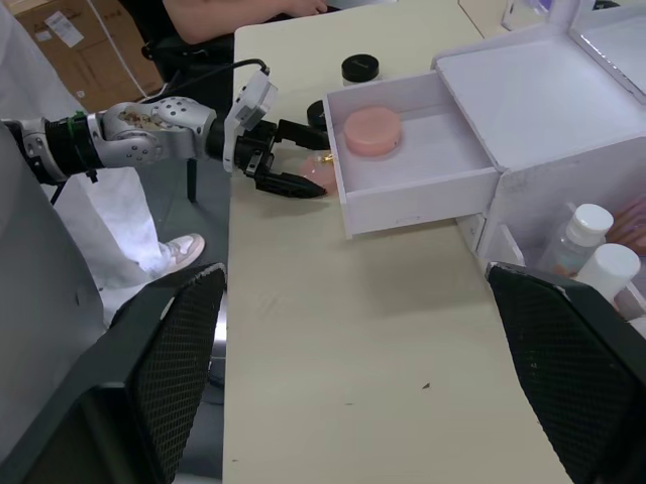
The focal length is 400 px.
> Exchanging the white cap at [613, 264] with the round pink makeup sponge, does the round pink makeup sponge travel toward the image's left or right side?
right
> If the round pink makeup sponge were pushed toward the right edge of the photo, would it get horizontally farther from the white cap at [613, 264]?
no
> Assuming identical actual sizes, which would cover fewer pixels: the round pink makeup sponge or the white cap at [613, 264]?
the round pink makeup sponge
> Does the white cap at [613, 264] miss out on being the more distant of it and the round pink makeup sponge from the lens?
yes
